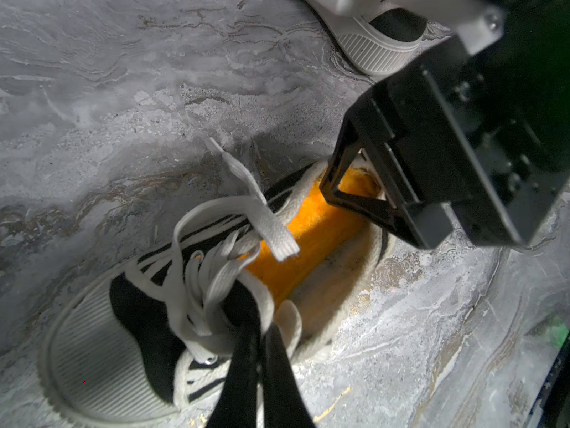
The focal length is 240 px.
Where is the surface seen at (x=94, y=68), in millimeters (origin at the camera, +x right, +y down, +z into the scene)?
(-152, -108, 171)

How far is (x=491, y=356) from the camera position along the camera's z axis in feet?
0.88

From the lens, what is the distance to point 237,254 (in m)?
0.12

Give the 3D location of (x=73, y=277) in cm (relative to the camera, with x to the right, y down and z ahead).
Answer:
(-14.1, 4.0, 14.7)

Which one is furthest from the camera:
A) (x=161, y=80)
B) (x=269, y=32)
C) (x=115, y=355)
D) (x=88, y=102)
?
(x=269, y=32)

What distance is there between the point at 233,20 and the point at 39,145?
0.20 m

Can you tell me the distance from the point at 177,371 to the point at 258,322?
0.06m

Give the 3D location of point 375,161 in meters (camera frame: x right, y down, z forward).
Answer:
(0.039, -0.022, 0.109)

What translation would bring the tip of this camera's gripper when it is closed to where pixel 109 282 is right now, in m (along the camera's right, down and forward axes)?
(-0.092, -0.009, 0.033)

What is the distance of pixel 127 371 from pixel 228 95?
201 millimetres

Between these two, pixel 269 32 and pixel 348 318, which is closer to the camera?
pixel 348 318

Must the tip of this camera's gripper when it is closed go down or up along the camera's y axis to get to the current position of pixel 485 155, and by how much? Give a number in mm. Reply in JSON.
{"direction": "up", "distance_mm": 65}

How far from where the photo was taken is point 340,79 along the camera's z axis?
26.4cm

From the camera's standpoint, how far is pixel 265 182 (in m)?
0.21

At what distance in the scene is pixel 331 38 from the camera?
26.9 cm

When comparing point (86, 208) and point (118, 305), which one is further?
point (86, 208)

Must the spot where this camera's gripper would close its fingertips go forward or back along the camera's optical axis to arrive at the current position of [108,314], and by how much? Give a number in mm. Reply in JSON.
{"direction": "forward", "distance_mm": 22}

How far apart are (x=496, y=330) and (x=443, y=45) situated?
0.30m

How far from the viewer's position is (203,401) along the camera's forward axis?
16.4 cm

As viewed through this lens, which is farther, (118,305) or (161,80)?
(161,80)

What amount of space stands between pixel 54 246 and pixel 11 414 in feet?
0.29

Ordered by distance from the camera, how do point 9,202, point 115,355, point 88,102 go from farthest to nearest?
1. point 88,102
2. point 9,202
3. point 115,355

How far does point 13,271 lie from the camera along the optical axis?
0.14 meters

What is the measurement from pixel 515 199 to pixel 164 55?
246 millimetres

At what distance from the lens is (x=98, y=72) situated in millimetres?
172

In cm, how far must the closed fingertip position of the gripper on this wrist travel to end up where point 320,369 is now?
12.9

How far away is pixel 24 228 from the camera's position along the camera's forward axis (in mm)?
141
